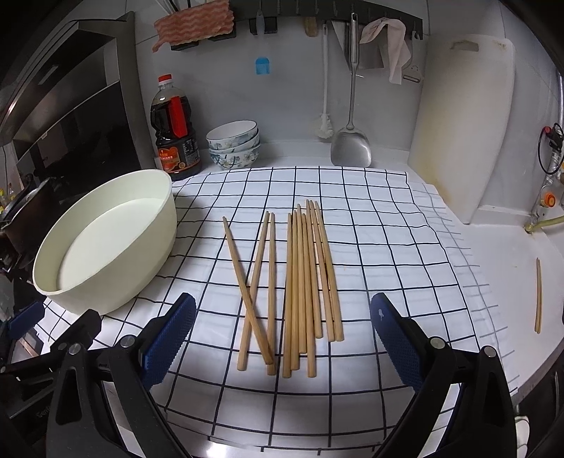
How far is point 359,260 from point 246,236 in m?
0.16

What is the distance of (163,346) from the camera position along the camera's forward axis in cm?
7.1

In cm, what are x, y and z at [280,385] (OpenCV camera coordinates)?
(-0.3, 12.8, 16.0)

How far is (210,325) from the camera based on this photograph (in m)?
0.21

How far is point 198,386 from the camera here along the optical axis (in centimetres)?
15.5

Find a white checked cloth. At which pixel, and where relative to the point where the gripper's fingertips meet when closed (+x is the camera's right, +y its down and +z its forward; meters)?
(381, 254), offset (0.132, -0.018, 0.146)

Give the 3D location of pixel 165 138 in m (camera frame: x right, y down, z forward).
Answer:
(-0.266, -0.231, 0.399)

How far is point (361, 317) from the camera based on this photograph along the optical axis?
0.687 ft

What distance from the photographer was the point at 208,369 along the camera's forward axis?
0.17 meters

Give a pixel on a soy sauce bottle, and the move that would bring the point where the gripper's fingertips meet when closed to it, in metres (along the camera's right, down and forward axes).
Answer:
(176,130), offset (-0.235, -0.278, 0.262)

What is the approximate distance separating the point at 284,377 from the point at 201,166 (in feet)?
1.69

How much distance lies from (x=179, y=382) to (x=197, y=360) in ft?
0.10

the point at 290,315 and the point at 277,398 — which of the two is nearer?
the point at 277,398

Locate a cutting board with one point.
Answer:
(462, 130)

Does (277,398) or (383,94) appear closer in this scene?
(277,398)

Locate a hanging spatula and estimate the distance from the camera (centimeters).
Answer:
(351,141), 41.6 centimeters

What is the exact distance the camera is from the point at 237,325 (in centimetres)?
21.0

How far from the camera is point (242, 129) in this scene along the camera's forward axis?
1.415 ft

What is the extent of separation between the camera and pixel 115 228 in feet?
0.98

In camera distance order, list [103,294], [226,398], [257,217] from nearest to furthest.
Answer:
[226,398] → [103,294] → [257,217]

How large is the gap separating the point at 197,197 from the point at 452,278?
45.4 cm
